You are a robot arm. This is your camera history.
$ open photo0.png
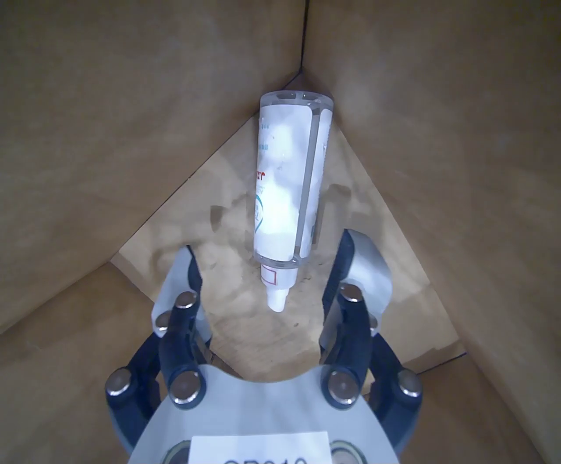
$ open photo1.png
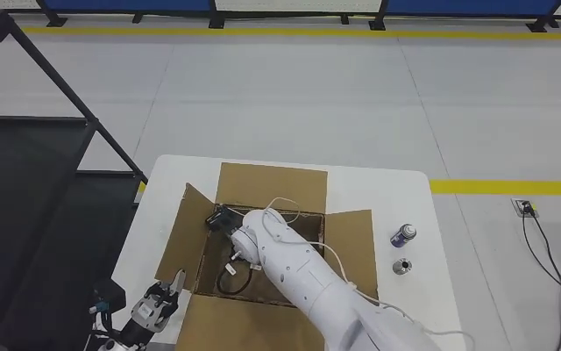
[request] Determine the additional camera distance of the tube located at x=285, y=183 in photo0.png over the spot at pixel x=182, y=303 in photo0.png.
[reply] 2.7 cm.
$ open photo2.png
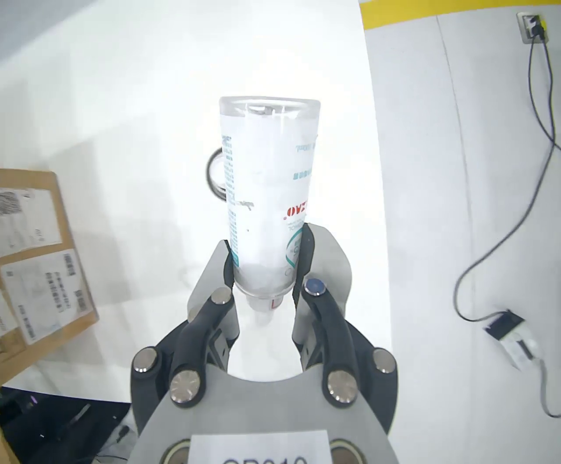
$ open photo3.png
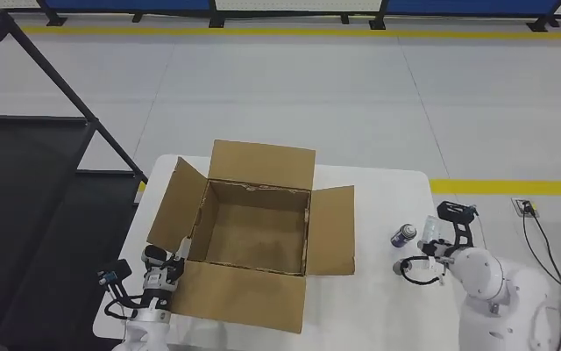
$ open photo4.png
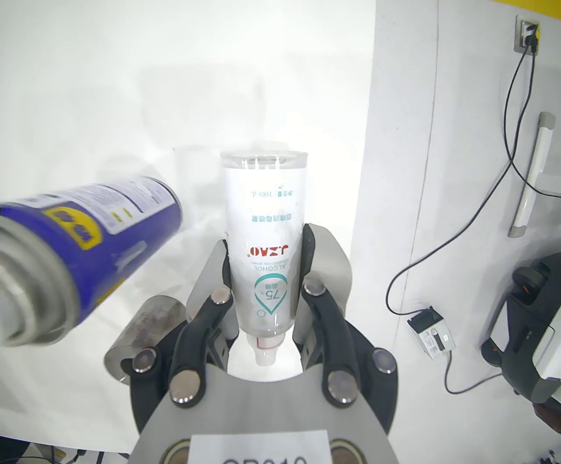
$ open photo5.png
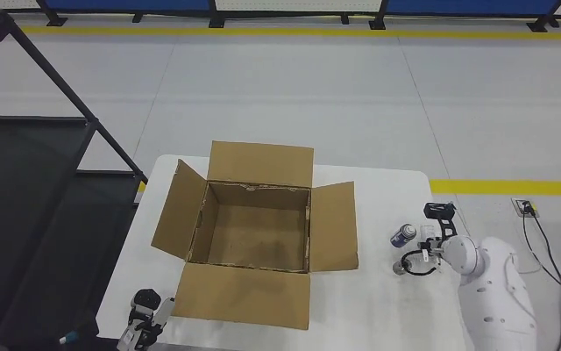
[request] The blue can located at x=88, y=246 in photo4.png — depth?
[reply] 6.4 cm.
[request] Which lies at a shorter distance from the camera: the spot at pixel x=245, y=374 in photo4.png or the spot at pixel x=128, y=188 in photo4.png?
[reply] The spot at pixel x=128, y=188 in photo4.png.
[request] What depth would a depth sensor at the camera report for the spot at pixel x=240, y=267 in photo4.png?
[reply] 9.3 cm.
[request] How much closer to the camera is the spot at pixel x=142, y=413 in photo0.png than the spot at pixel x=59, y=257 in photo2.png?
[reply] 21.4 cm.
